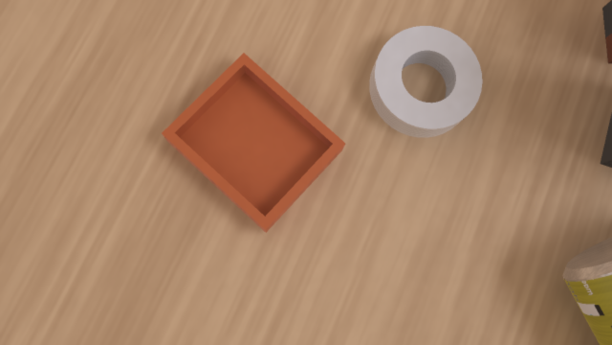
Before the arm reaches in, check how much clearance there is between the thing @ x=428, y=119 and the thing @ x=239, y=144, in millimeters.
~32 mm

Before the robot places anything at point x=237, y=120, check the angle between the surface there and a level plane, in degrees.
~0 deg

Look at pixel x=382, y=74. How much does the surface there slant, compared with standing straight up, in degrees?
~90 deg

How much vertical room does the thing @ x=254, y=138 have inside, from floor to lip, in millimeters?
~13 mm

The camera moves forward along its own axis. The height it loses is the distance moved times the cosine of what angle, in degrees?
~12 deg

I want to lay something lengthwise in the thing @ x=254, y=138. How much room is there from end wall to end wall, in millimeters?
~68 mm

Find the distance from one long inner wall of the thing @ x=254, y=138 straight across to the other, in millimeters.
~55 mm

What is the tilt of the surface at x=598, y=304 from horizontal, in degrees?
~77 deg

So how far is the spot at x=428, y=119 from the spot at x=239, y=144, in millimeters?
~109 mm

